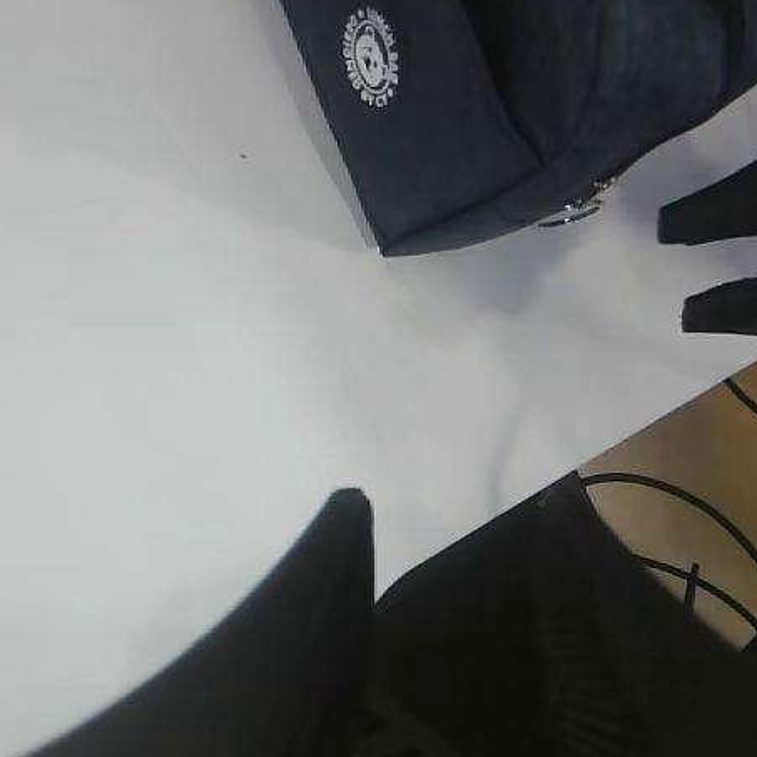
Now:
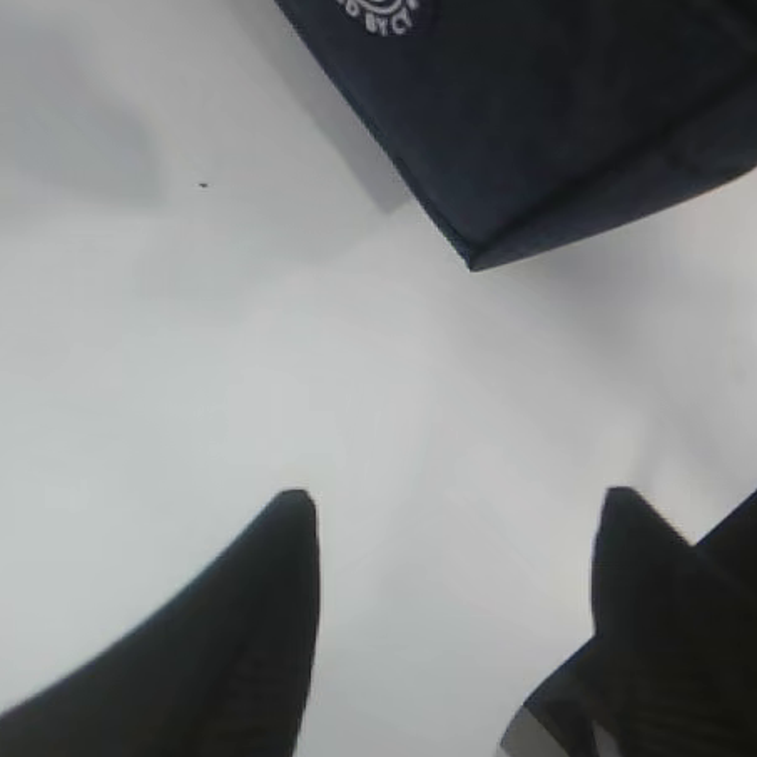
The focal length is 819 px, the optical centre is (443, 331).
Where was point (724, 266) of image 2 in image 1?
[577, 285]
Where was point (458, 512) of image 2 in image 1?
[363, 414]
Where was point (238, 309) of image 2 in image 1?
[235, 227]
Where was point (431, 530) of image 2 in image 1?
[341, 423]
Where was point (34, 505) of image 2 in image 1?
[54, 328]
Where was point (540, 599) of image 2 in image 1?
[411, 496]
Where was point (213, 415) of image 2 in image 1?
[200, 296]
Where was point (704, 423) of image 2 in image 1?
[549, 392]
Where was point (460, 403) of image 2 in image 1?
[379, 334]
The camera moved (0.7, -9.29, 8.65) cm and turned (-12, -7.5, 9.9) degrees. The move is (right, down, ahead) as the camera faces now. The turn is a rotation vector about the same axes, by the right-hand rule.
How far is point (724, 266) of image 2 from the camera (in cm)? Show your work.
Match in image 1: (577, 285)
Lens distortion: small
With the camera's turn undone = (577, 285) rotated by (12, 7.5, -9.9) degrees = (671, 71)
Shift in y = 71 - 266 = -195 px
Pixels from centre = 71 - 331 = -260 px
Depth = (focal length * move down - pixels from centre * move ahead) / shift = (819 * (-9.29) - (-260) * 8.65) / (-195) = (-7608.51 - (-2249)) / (-195) = -5359.51 / (-195) = 27.5 cm
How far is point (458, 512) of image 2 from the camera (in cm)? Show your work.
Match in image 1: (363, 414)
Lens distortion: small
With the camera's turn undone = (363, 414) rotated by (12, 7.5, -9.9) degrees = (471, 246)
Shift in y = 246 - 512 = -266 px
Pixels from centre = 246 - 331 = -85 px
Depth = (focal length * move down - pixels from centre * move ahead) / shift = (819 * (-9.29) - (-85) * 8.65) / (-266) = (-7608.51 - (-735.25)) / (-266) = -6873.26 / (-266) = 25.8 cm
